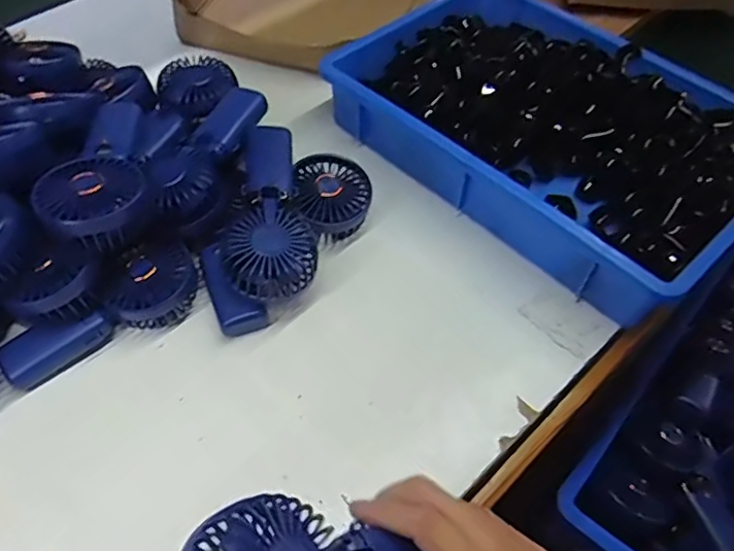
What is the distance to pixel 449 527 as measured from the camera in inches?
13.37

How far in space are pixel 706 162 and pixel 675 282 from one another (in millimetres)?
192

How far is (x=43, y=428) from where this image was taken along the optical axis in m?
0.494

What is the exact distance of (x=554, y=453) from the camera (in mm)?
698

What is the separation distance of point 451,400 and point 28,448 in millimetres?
357

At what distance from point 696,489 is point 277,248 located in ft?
1.777

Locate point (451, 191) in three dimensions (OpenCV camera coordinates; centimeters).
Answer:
(8.6, -8.6, 64.7)

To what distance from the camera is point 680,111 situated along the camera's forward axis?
0.662 m

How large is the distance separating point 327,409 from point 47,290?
249 millimetres

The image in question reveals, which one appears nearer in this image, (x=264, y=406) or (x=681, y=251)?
(x=264, y=406)

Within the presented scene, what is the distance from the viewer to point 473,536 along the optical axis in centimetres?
34.3

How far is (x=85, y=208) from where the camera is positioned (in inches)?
18.64

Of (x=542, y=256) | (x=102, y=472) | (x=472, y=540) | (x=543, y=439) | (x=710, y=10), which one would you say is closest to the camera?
(x=472, y=540)

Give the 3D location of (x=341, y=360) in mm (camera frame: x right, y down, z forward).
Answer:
(-23, 76, 526)

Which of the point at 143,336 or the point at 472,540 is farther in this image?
the point at 143,336

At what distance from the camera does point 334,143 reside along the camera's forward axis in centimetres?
76.1

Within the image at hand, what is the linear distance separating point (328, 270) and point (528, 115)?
0.939 feet

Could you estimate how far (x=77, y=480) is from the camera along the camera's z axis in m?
0.466

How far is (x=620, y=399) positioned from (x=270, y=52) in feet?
2.026

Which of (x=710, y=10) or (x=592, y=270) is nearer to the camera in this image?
(x=592, y=270)

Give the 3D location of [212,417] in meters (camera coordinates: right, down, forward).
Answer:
(-0.130, 0.120, 0.496)

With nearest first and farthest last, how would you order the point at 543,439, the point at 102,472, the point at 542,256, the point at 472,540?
the point at 472,540 → the point at 102,472 → the point at 543,439 → the point at 542,256

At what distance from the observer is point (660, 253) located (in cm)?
56.7
